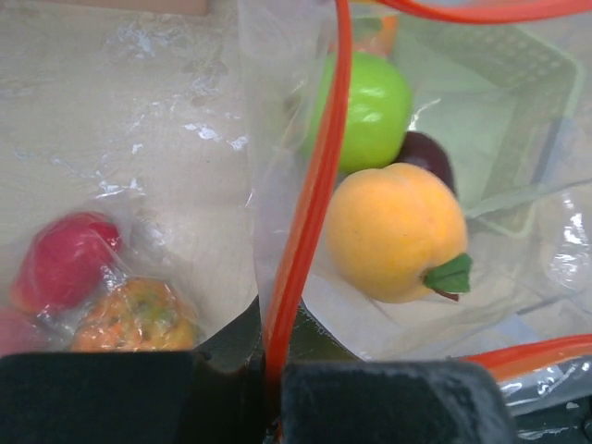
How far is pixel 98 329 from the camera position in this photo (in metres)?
0.275

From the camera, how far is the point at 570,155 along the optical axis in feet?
1.544

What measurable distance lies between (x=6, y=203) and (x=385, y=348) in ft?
1.347

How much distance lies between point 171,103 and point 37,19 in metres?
0.151

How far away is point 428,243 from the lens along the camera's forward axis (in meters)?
0.175

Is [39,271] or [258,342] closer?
[258,342]

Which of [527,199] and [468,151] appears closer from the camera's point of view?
[527,199]

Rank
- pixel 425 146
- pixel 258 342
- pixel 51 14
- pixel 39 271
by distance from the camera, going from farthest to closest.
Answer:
pixel 51 14 > pixel 39 271 > pixel 425 146 > pixel 258 342

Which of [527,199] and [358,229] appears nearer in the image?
[358,229]

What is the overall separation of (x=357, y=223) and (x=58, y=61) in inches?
14.41

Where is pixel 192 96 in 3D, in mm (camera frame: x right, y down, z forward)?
(-116, -138, 384)

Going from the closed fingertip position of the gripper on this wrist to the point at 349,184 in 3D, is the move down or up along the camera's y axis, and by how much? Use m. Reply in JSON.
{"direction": "up", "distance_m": 0.047}

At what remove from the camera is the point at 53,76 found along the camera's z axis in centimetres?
35.9

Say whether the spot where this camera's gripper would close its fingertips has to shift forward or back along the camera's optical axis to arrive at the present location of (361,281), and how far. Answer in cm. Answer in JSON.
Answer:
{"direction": "forward", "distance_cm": 4.3}

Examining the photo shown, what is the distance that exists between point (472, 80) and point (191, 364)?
0.508 meters

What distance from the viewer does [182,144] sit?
38.0 centimetres

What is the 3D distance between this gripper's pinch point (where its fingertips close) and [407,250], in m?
0.067

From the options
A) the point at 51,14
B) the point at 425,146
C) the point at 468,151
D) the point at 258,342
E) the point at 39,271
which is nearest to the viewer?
the point at 258,342

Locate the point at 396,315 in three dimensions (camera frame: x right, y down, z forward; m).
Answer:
(0.106, 0.100, 0.396)

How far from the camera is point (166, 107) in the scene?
37.8cm

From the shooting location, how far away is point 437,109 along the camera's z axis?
435 millimetres

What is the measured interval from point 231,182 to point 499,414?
37.4 centimetres

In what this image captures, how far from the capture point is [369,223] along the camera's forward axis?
7.09 inches

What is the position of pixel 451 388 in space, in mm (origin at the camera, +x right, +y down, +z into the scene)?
(13, 14, 31)

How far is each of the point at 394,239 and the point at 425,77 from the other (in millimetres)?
336

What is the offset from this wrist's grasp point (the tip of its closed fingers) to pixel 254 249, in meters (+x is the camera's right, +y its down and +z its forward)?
(-0.041, 0.001, 0.240)

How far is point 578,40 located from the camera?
0.479 m
